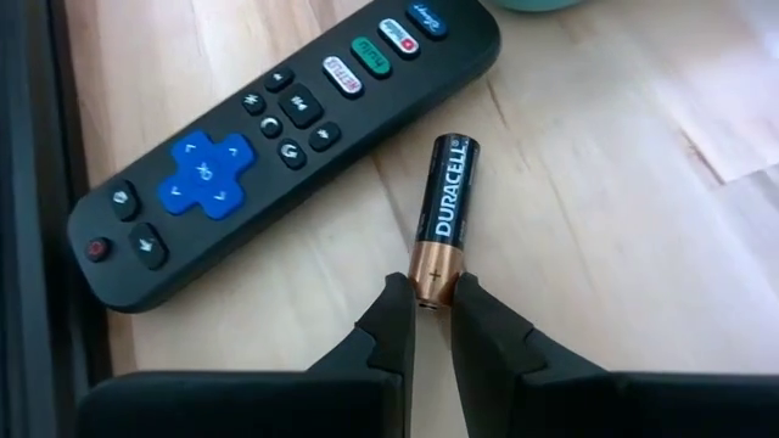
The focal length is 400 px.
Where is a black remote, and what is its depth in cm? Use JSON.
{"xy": [158, 224], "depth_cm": 10.1}
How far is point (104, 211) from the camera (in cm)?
10.2
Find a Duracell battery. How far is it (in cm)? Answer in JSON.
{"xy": [436, 268], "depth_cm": 10.1}
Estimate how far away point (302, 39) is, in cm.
13.6
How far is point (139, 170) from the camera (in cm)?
10.4
